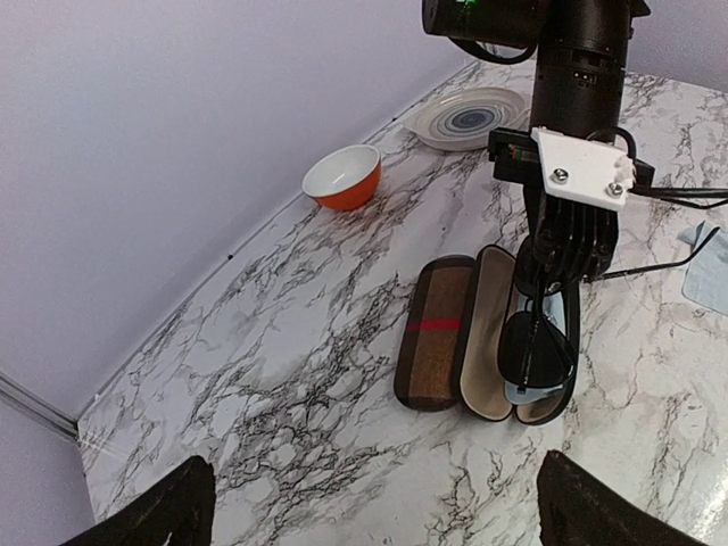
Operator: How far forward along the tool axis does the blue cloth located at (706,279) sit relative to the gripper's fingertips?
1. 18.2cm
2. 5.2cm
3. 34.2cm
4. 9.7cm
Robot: 1.
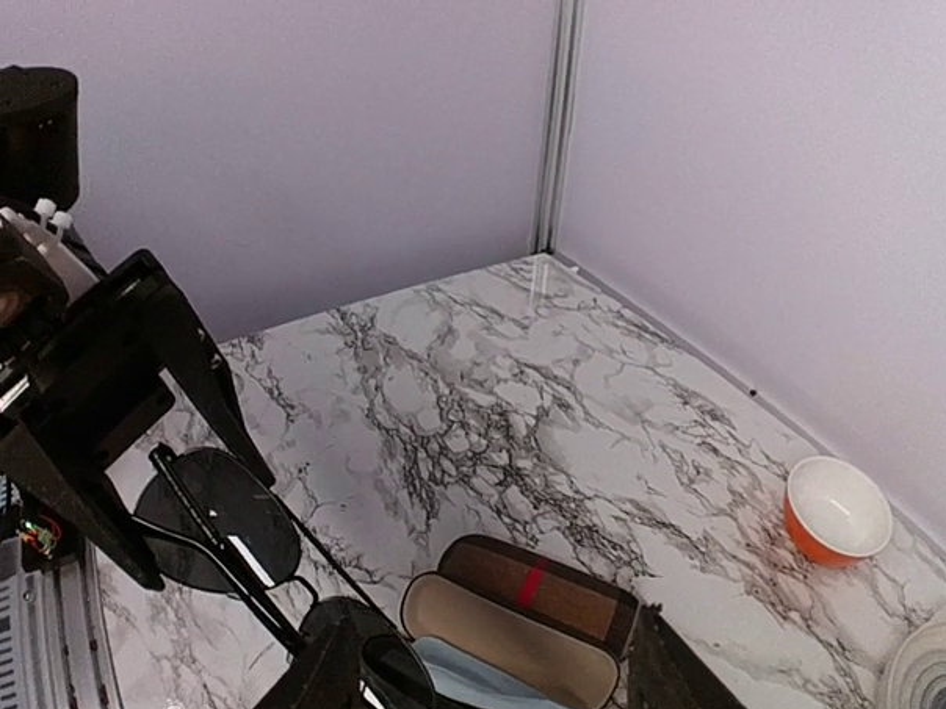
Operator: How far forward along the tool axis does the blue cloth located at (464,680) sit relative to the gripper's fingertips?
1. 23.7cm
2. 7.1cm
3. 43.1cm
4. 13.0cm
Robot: 4.
